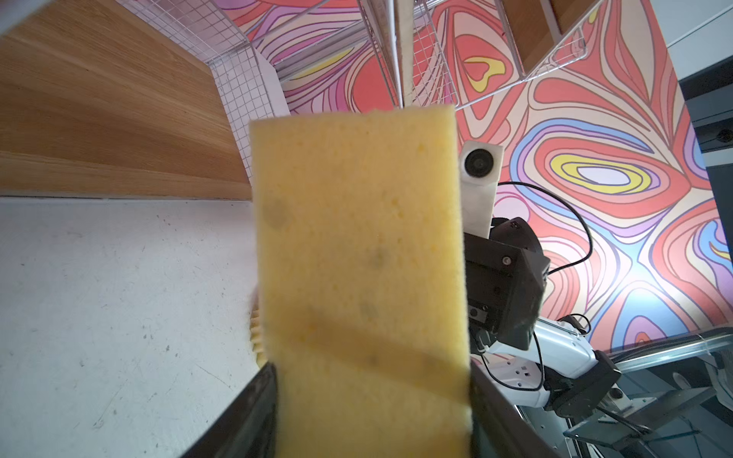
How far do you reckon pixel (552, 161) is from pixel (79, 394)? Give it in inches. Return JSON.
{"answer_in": 34.3}
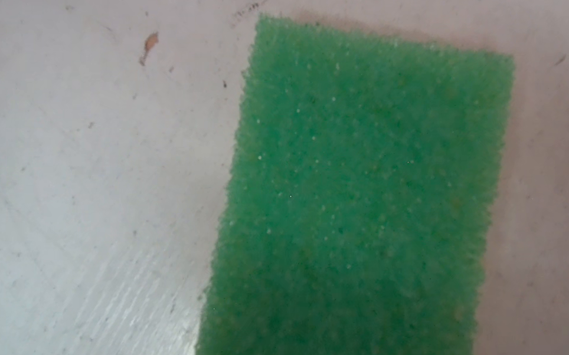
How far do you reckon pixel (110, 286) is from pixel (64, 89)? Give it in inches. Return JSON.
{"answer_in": 2.4}
